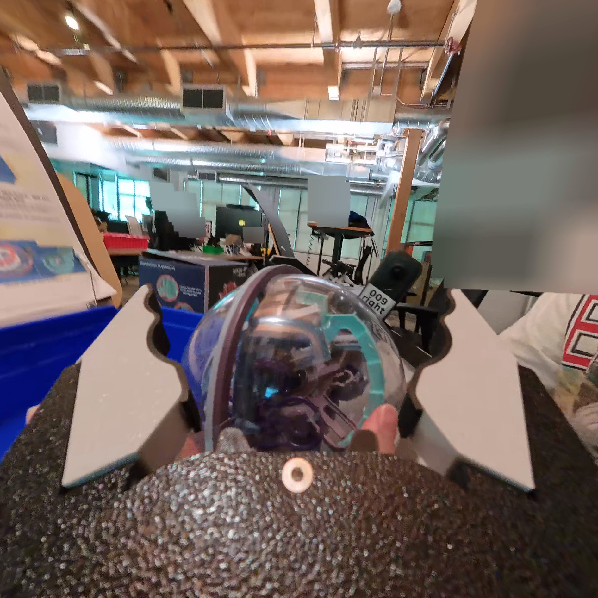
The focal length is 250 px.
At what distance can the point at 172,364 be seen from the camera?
0.259 ft

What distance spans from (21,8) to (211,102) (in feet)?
7.56

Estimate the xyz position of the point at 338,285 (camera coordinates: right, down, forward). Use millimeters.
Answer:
(28, -9, 181)

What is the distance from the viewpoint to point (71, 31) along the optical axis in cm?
353.7

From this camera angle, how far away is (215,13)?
2710mm

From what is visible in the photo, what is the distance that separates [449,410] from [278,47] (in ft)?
11.57

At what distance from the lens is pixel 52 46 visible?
3430 millimetres

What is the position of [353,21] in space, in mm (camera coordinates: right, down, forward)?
(609, -3093, 2870)

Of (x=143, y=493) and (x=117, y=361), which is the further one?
(x=117, y=361)

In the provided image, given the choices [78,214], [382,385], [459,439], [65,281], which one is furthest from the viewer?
[78,214]

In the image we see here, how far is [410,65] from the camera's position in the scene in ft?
10.89

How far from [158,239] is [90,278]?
367.7 centimetres

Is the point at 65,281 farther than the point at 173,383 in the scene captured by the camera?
Yes

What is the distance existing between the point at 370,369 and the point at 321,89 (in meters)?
4.82

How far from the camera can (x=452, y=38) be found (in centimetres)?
229.4

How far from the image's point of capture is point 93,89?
14.051 ft

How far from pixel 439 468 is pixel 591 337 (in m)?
0.40

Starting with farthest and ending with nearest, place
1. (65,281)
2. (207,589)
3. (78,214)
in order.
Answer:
(78,214)
(65,281)
(207,589)

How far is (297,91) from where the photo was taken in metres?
3.86

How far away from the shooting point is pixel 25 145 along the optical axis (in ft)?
1.22

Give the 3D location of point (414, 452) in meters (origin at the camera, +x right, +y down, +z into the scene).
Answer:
(0.114, 0.152, 0.251)

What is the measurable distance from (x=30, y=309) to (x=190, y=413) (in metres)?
0.37

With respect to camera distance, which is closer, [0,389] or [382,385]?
[382,385]
